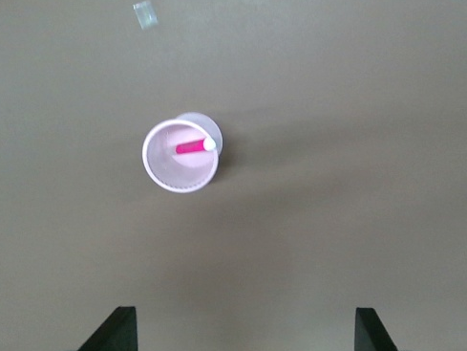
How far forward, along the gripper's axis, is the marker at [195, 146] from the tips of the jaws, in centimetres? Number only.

37.2

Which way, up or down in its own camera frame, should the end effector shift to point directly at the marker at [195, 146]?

up

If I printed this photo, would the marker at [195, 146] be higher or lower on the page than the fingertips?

higher

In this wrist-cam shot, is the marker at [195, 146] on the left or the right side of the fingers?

left

